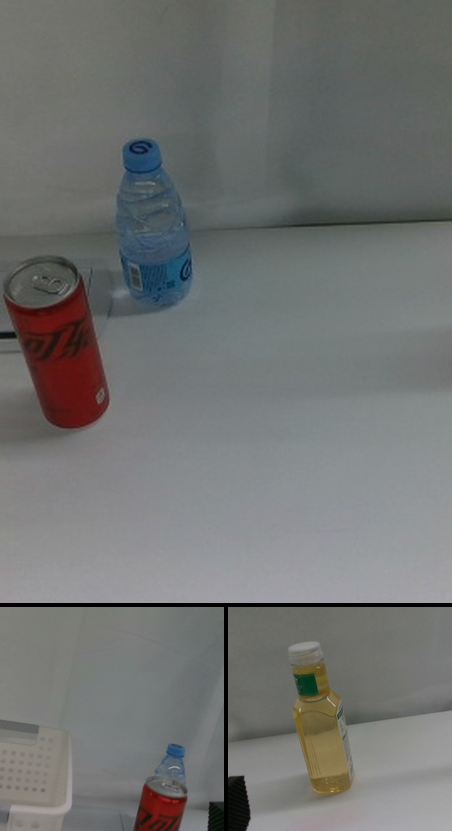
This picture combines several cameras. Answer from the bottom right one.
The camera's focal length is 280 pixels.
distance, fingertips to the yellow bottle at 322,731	23 centimeters
